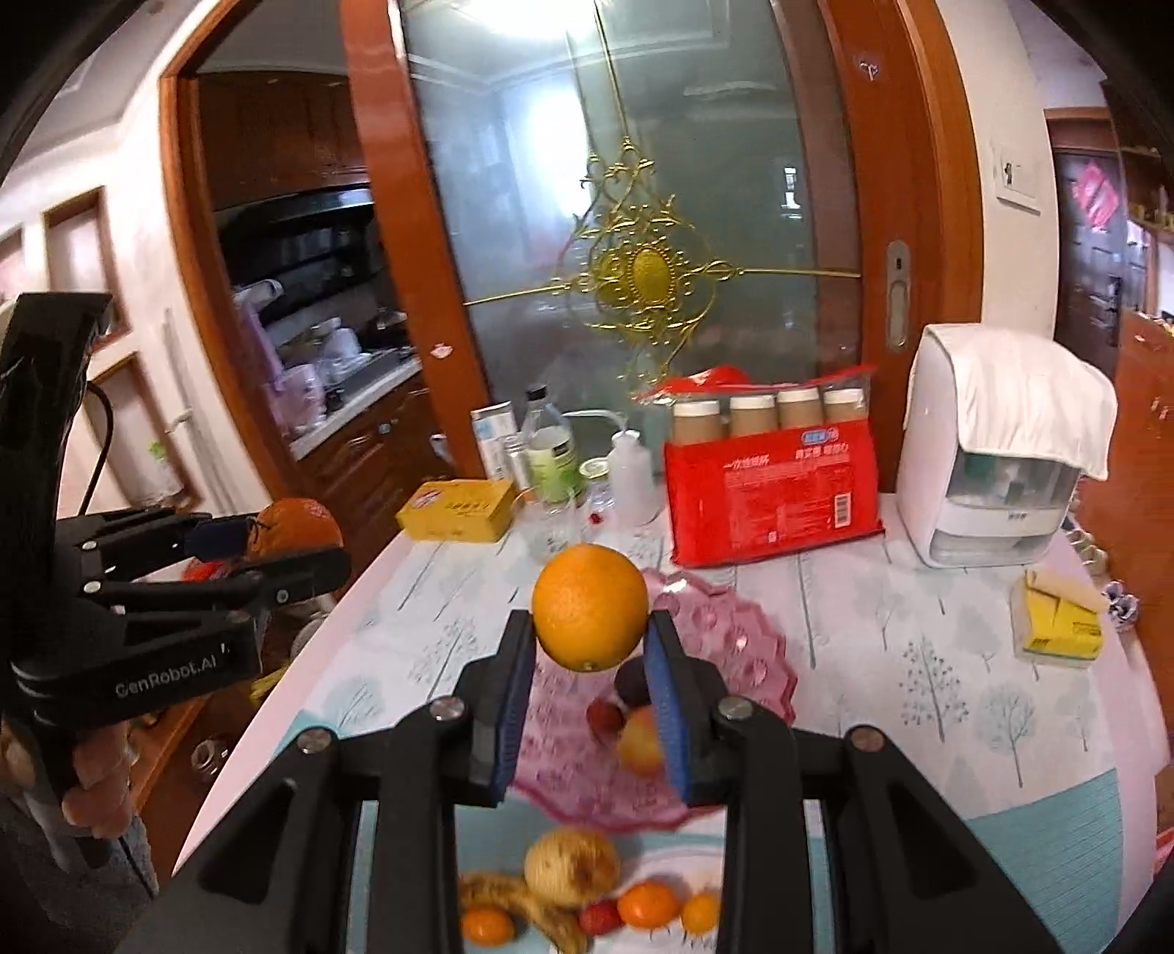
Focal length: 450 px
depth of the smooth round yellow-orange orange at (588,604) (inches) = 4.2
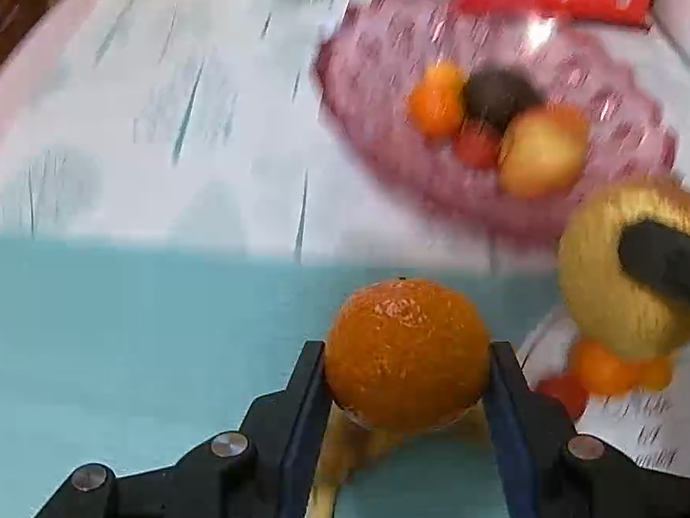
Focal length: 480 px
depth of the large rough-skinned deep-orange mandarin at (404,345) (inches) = 4.1
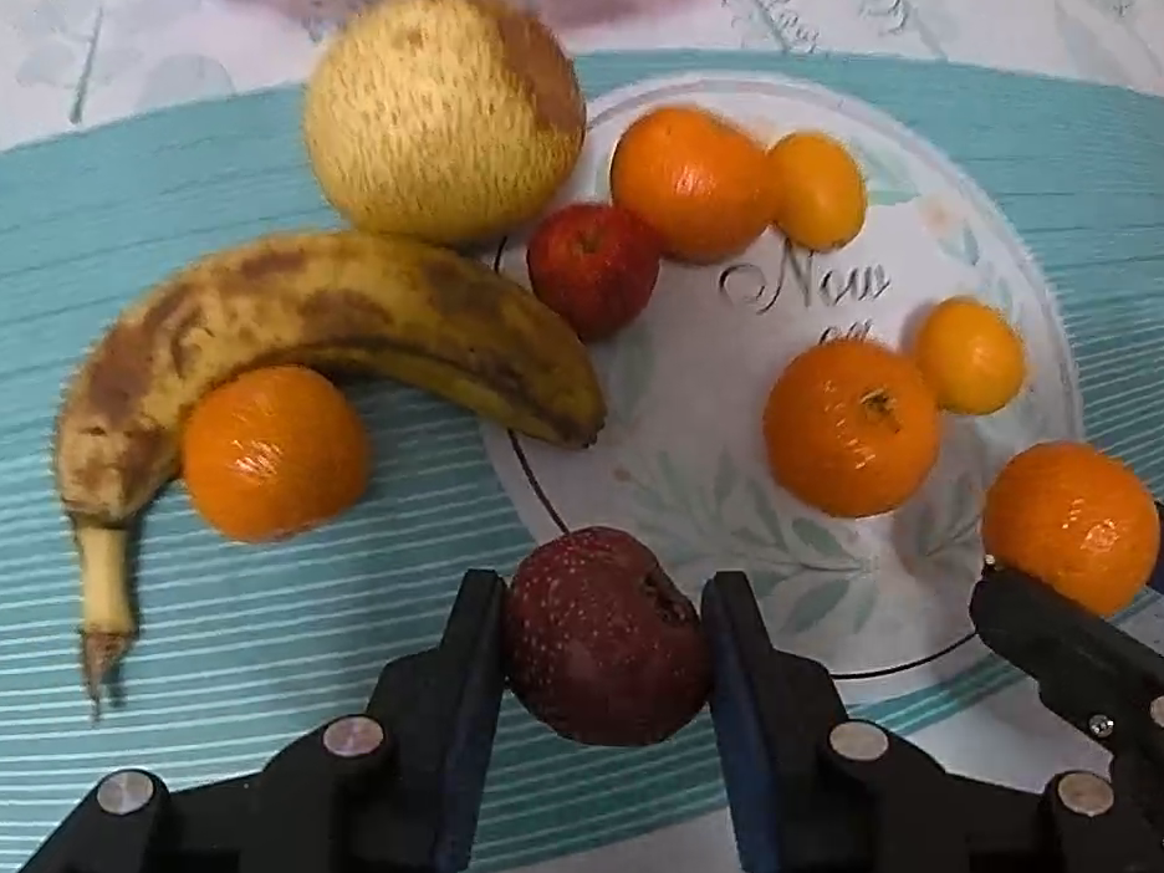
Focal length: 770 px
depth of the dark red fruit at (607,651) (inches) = 3.9
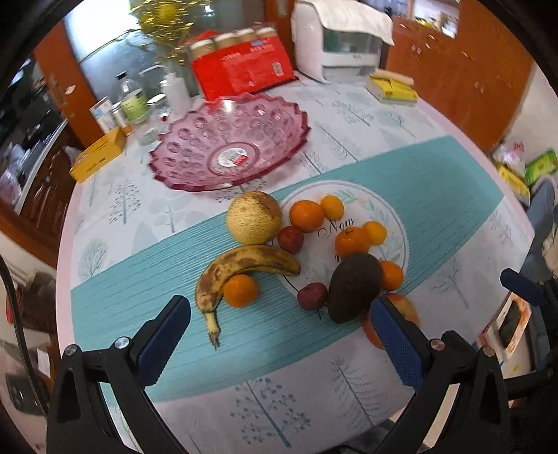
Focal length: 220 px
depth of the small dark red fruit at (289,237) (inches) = 10.3
